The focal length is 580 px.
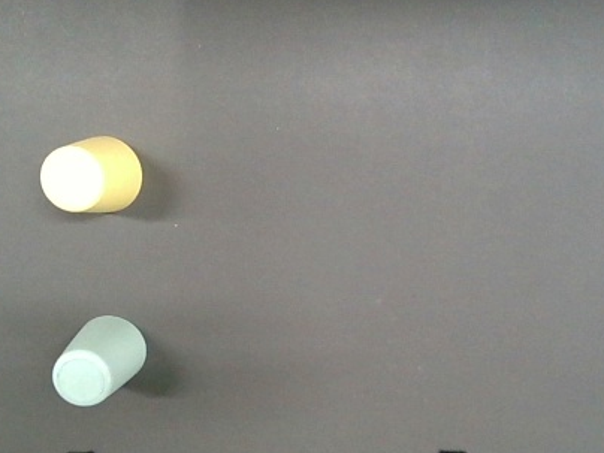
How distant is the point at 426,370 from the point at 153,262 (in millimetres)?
311

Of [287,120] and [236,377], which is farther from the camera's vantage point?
[236,377]

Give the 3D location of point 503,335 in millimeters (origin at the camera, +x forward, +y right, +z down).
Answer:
(608, 213, 116)

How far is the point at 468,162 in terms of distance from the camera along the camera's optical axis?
1.913 ft

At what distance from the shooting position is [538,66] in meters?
0.57

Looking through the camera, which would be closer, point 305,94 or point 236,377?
point 305,94

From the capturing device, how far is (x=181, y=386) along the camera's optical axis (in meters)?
0.62

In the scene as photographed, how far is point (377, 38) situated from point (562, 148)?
0.700ft

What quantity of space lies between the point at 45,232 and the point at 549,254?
20.45 inches

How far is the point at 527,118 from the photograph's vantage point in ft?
1.90

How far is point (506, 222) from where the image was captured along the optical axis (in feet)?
1.94

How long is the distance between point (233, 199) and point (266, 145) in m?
0.06

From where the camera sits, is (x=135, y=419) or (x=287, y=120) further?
(x=135, y=419)

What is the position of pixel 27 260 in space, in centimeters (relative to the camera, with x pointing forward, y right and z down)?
(59.6, -28.6, 3.6)

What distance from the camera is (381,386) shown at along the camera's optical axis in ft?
2.02

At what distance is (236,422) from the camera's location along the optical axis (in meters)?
0.62

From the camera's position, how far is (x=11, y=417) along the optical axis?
62.0 centimetres

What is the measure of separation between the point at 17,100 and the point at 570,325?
610 mm

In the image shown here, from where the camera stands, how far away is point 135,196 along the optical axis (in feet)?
1.91

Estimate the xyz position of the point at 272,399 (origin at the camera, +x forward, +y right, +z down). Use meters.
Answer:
(0.618, -0.032, 0.189)

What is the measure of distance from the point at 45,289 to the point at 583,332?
1.873 feet
